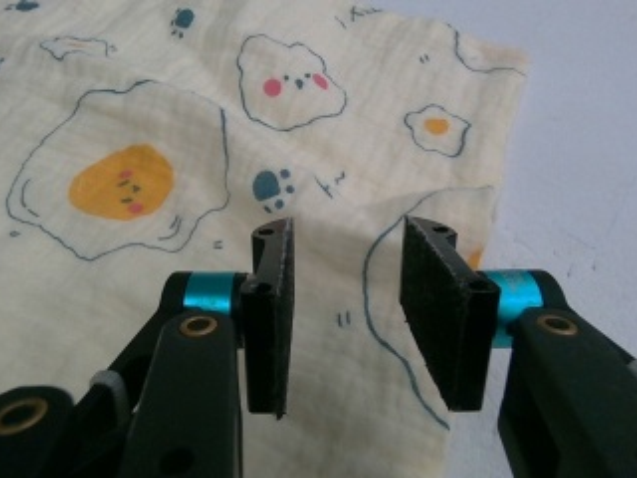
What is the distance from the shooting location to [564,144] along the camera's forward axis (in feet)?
0.613

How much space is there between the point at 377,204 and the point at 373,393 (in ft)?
0.225

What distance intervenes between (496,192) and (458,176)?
1.5 centimetres

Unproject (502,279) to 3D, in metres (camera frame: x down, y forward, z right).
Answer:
(0.007, 0.080, 0.034)

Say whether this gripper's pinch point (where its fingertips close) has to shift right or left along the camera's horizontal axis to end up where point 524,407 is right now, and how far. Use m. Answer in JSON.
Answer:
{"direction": "right", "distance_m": 0.026}

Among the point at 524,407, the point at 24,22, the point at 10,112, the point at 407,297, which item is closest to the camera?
the point at 524,407

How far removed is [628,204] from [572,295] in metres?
0.053

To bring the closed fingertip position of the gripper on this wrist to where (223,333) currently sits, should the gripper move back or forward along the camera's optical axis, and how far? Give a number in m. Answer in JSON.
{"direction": "back", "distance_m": 0.047}

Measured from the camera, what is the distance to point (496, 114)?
7.64 inches

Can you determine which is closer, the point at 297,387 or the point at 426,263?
the point at 426,263

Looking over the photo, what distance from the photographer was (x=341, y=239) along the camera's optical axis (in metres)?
0.144

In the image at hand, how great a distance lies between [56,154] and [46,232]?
0.037 metres

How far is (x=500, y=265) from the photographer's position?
0.152 meters

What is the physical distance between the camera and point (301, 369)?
0.129 meters

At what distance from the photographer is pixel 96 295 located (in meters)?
0.137

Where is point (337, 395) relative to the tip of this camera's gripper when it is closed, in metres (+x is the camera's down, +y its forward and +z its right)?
(0.039, 0.013, 0.000)

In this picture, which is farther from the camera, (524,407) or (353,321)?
(353,321)

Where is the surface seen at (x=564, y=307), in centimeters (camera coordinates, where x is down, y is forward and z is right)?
(1.2, 7.5, 4.2)

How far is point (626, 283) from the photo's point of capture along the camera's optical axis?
0.500ft

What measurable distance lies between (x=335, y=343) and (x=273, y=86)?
0.387ft

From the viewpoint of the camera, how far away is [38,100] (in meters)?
0.181

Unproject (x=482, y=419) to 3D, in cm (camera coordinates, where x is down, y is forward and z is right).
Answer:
(5.2, 12.5, 4.7)

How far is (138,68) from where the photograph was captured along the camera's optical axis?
19.3 cm

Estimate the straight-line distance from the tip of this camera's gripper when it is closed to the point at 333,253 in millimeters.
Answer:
30

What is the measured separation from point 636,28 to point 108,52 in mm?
273

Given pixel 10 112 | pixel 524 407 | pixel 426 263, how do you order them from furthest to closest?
1. pixel 10 112
2. pixel 426 263
3. pixel 524 407

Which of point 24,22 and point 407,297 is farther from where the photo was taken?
point 24,22
